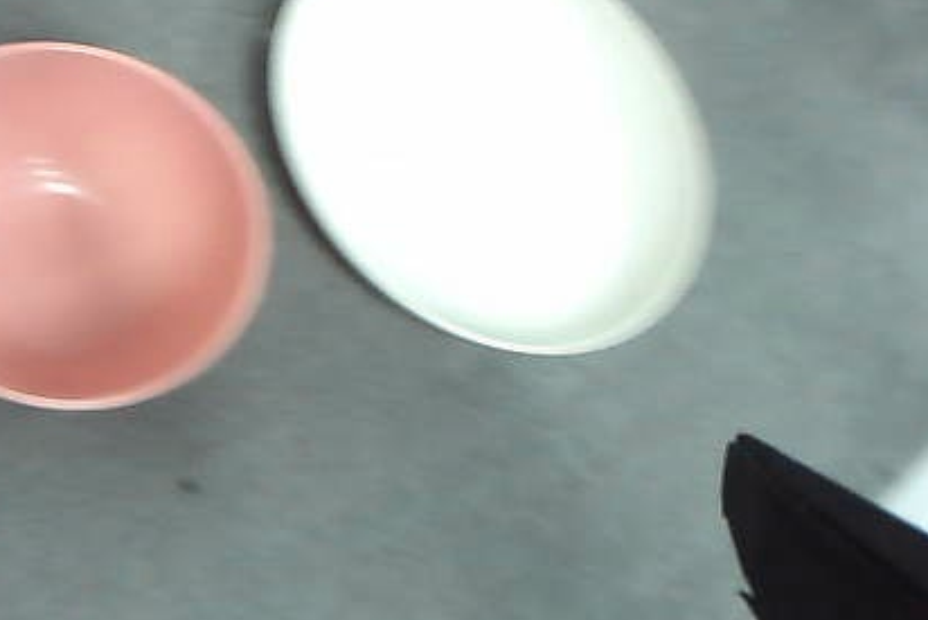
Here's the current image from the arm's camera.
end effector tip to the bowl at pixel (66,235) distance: 26.4 centimeters
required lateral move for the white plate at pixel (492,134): Right
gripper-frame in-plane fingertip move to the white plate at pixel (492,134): Right by 6.2 centimeters, then down by 5.0 centimeters
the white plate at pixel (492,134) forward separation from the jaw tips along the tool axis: 33.3 centimeters
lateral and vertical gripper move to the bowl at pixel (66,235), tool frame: Left by 10.2 centimeters, then down by 6.1 centimeters
